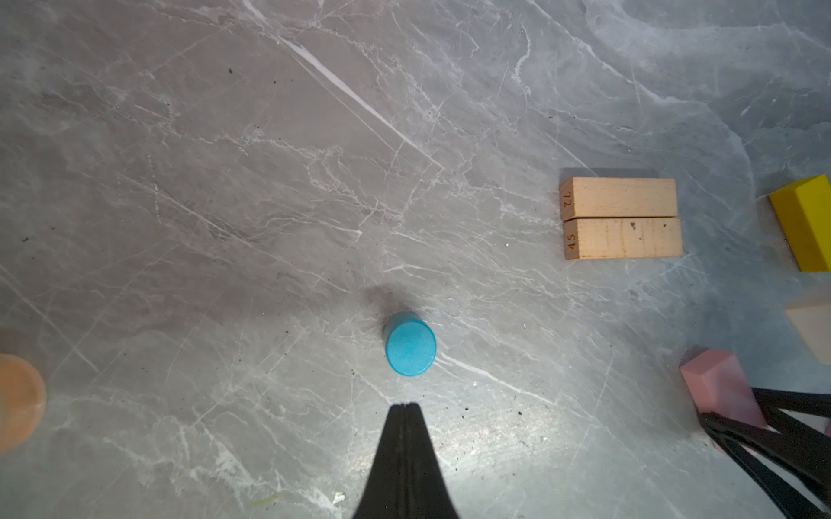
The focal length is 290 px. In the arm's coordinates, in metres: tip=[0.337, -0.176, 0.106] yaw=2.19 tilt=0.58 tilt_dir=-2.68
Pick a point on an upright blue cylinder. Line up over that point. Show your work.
Upright blue cylinder: at (410, 344)
Spot straight below the gripper: (390, 368)
Gap right in the picture: about 0.011 m
Gap up in the picture: about 0.012 m
Picture right, in the arm's axes = (cos(yaw), sin(yaw)) = (cos(2.19), sin(2.19)) = (-0.580, 0.814)
Picture up, in the arm's axes = (-sin(yaw), cos(yaw)) = (-0.814, -0.580)
Move = gap right * picture right + gap up * picture up = 0.011 * (-0.580, 0.814) + 0.012 * (-0.814, -0.580) = (-0.016, 0.002) m
Target = tip + move = (0.337, -0.176) + (-0.016, 0.002) = (0.321, -0.174) m
Length of the move = sqrt((-0.016)^2 + 0.002^2) = 0.016 m
Already lined up (within 0.02 m)? 0.016 < 0.02, so yes
